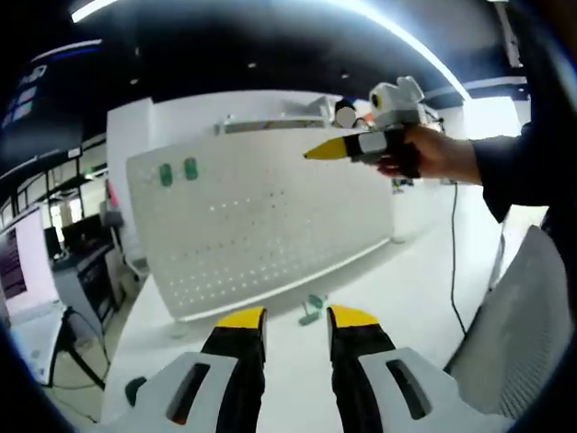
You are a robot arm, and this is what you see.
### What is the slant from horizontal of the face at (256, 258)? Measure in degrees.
90

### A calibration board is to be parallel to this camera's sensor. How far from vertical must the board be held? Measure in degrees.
12

